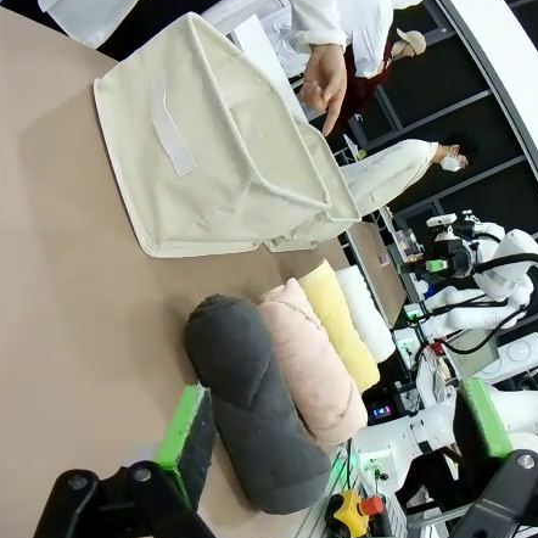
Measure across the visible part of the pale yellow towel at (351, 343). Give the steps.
Actual span ≈ 20.5 cm
Edge pixels: (313, 271), (373, 384)
Apparent span = √((373 − 313)² + (384 − 271)²) = 128 px
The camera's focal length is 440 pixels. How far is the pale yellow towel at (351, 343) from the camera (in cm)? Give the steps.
Distance = focal length × actual span ÷ apparent span = 440 × 20.5 ÷ 128 = 70.5 cm
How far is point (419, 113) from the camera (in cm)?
403.3
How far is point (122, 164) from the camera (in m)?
0.395
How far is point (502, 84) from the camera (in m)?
3.702
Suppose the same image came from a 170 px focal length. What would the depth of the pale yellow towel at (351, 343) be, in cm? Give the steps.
Distance = focal length × actual span ÷ apparent span = 170 × 20.5 ÷ 128 = 27.2 cm
